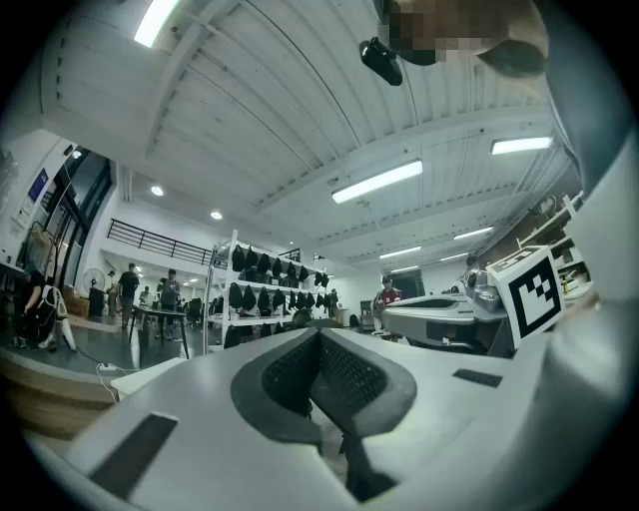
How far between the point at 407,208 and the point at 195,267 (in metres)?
8.353

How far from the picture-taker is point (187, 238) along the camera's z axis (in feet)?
18.006

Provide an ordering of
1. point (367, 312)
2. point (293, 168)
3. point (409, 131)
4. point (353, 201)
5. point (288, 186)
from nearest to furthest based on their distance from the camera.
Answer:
point (409, 131) → point (293, 168) → point (288, 186) → point (353, 201) → point (367, 312)

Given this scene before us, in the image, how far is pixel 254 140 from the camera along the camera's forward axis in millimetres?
1430

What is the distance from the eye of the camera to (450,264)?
17.027 feet

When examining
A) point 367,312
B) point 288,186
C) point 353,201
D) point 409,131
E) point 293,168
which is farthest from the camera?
point 367,312

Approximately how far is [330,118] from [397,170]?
0.963 m

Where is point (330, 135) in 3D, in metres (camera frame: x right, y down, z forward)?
(0.140, -1.388, 1.476)

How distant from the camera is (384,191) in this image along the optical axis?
2.389 meters

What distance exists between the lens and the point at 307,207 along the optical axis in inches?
108.47

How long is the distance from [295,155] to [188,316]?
7.268 metres

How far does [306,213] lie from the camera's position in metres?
2.938

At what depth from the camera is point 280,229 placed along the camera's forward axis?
3.172m

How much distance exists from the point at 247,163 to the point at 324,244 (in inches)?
108.16

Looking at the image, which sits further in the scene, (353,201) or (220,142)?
(353,201)

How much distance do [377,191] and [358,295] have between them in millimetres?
4486

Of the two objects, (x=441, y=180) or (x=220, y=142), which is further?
(x=441, y=180)

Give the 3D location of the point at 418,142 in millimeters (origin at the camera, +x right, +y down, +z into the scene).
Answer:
(1271, -1436, 1444)

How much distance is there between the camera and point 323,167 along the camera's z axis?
186.9cm

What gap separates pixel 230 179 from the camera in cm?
193.1

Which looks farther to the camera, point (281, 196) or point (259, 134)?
point (281, 196)

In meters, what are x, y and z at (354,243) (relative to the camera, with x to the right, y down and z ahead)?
(1.078, -0.352, 4.429)

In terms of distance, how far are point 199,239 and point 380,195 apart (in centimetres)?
755.9
